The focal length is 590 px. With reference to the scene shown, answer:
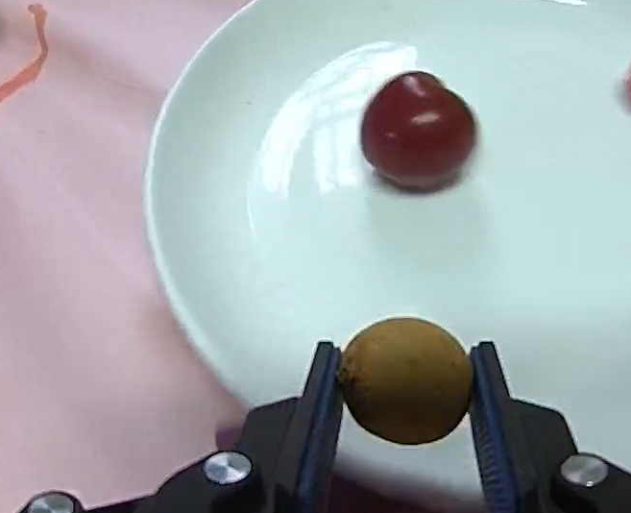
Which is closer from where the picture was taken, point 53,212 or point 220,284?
point 220,284

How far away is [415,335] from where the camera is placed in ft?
0.362

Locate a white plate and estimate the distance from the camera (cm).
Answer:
[250,213], 21.1 cm

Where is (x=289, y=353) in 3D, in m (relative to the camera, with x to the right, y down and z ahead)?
(-0.008, 0.029, 0.177)

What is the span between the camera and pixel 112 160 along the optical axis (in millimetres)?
244

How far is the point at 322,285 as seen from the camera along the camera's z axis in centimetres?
19.6

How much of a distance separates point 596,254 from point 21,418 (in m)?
0.210

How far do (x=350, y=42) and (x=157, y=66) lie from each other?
9.4 centimetres

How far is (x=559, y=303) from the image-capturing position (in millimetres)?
183

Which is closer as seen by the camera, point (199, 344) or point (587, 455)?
point (587, 455)

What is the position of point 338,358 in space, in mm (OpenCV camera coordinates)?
(4, 20, 116)

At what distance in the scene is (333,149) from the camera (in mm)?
226

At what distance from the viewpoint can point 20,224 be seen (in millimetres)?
227

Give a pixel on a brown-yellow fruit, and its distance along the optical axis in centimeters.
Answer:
(405, 381), 10.5 centimeters

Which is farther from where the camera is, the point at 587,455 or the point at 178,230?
the point at 178,230

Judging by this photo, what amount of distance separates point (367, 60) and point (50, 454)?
0.662 ft

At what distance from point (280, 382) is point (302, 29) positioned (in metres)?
0.160

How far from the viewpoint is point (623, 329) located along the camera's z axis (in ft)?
0.571

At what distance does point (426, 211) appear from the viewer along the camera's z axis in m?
0.207

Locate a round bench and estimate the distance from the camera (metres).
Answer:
(38, 271), 0.214 metres
